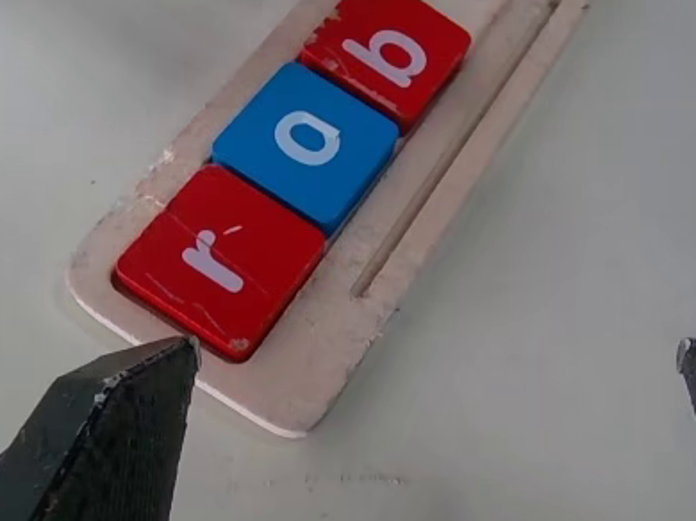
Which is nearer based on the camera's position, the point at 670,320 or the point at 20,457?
the point at 20,457

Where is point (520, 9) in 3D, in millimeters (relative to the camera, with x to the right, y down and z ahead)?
(45, -64, 184)

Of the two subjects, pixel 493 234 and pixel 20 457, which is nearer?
pixel 20 457

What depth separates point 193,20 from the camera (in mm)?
172

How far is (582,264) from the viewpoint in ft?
0.52

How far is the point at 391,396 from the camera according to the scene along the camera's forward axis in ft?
0.46

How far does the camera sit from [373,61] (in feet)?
0.54

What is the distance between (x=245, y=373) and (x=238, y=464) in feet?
0.06

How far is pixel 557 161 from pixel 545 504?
81 millimetres

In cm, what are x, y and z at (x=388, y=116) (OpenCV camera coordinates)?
(0.9, -3.3, 16.4)

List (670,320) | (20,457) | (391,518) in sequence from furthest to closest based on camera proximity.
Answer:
(670,320), (391,518), (20,457)

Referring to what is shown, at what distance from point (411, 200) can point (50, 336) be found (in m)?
0.08

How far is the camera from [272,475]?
13.2 cm

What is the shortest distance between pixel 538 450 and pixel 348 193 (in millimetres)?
67

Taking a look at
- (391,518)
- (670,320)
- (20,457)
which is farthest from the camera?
(670,320)

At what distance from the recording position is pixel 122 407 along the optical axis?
75 millimetres

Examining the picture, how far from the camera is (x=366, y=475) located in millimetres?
134

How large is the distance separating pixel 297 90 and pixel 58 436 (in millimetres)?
108

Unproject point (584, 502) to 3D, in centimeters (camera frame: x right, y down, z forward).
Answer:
(4.8, 4.9, 13.7)

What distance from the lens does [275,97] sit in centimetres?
15.9

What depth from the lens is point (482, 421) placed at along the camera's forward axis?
141 mm

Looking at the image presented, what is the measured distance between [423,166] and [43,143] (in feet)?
0.27
